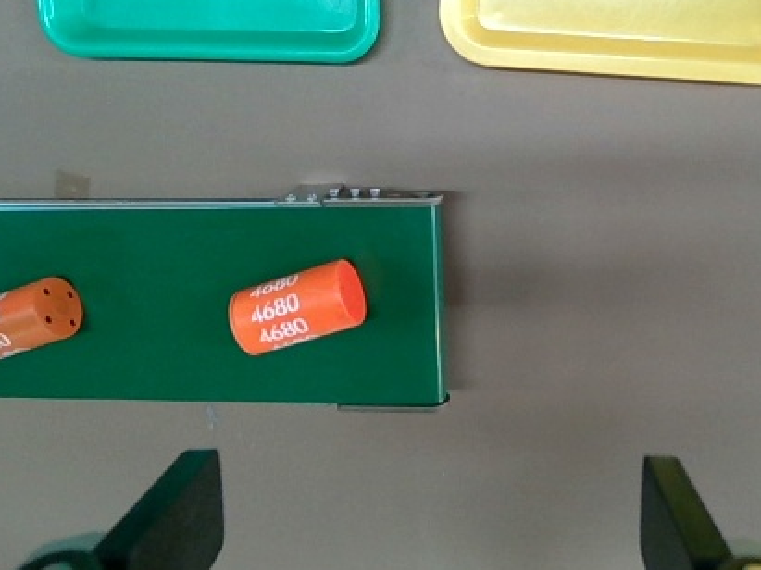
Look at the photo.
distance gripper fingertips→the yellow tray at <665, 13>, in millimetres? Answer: 432 millimetres
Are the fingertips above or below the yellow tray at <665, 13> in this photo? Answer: below
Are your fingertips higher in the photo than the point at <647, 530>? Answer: yes
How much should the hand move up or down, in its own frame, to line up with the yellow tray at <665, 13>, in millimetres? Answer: 161 millimetres up
